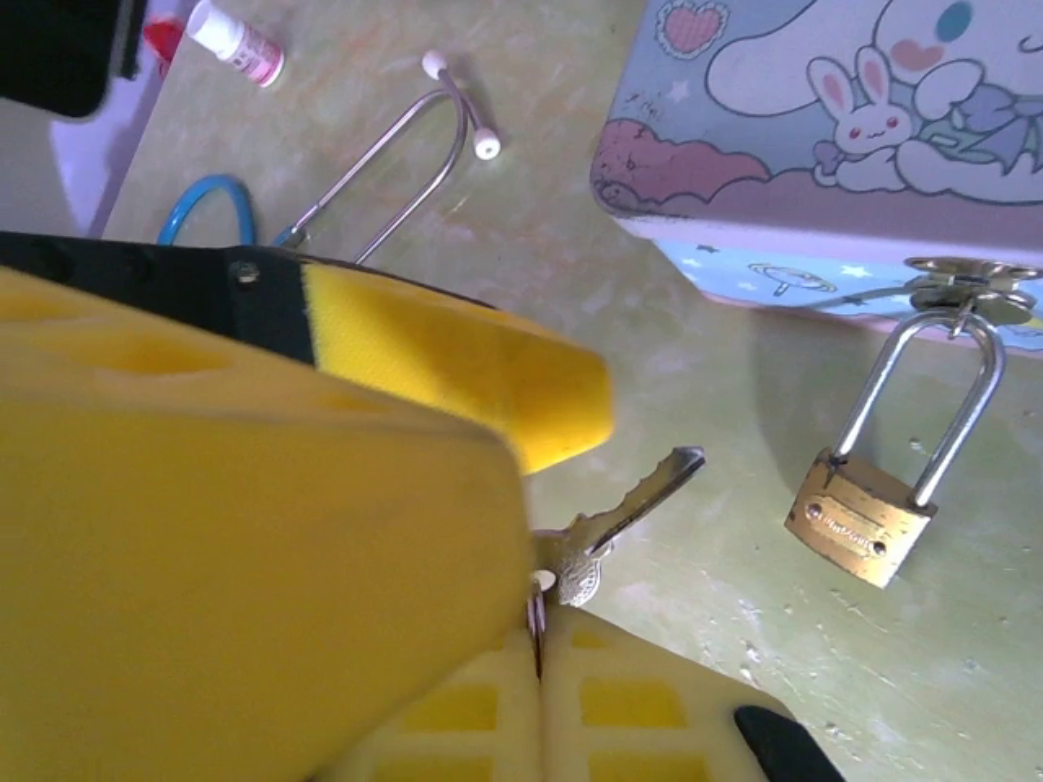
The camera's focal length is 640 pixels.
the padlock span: 72 millimeters
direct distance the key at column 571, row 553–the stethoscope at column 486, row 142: 227 millimeters
